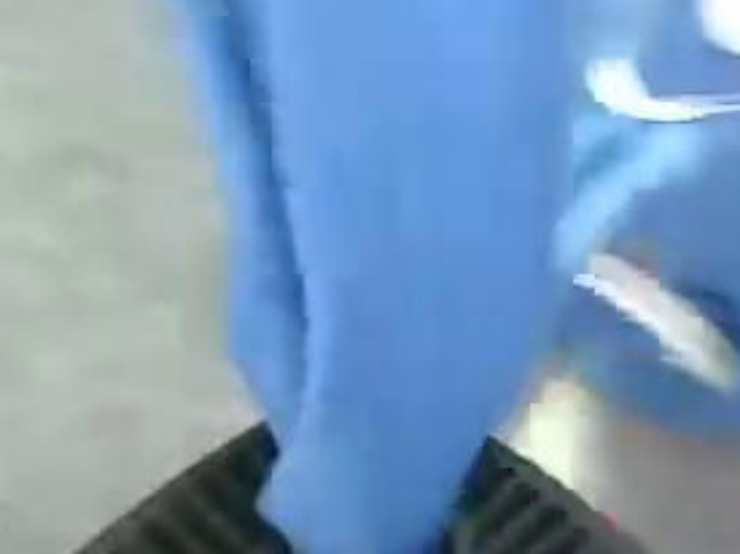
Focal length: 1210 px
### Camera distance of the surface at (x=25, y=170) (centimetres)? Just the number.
25.4

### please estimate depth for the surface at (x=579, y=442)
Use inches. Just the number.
11.7

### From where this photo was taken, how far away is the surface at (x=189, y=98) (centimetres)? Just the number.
25.8

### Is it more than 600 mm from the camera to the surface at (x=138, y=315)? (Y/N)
N.

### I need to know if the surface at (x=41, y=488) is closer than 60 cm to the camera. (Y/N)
Y.

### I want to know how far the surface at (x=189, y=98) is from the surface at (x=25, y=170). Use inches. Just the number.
1.4

